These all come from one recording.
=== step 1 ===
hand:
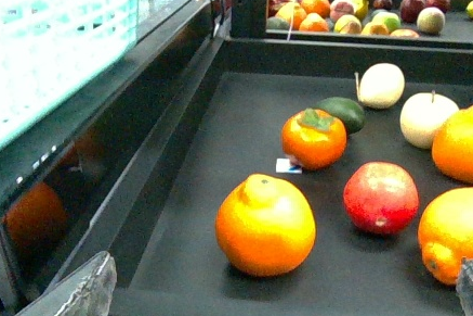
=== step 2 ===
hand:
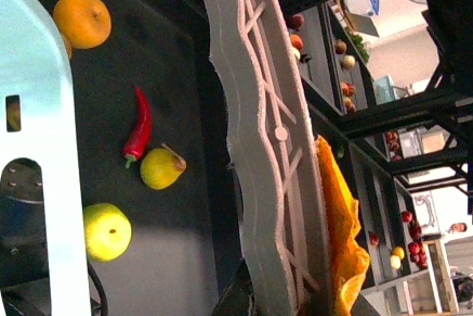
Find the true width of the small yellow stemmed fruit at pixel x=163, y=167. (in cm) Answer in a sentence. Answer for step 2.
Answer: It measures about 7 cm.
